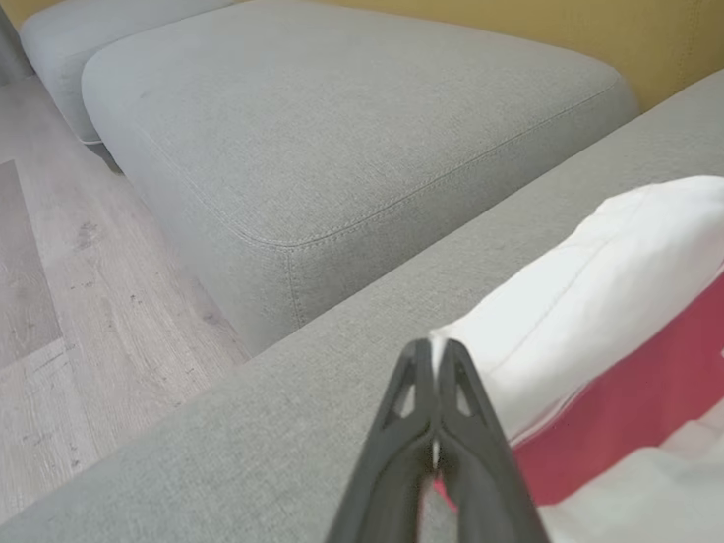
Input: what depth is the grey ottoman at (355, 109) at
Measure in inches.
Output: Maybe 22.5 in.
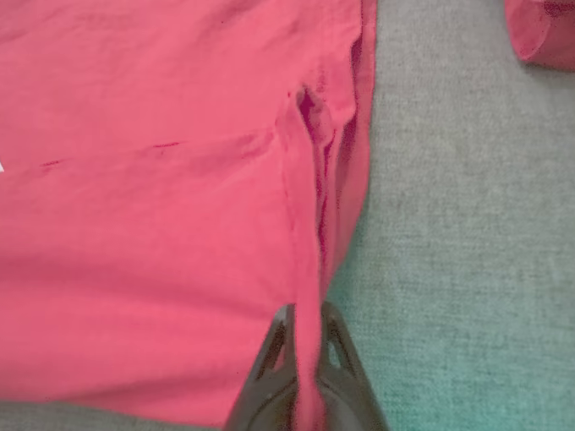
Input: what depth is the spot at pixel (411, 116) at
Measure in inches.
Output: Maybe 6.1 in.
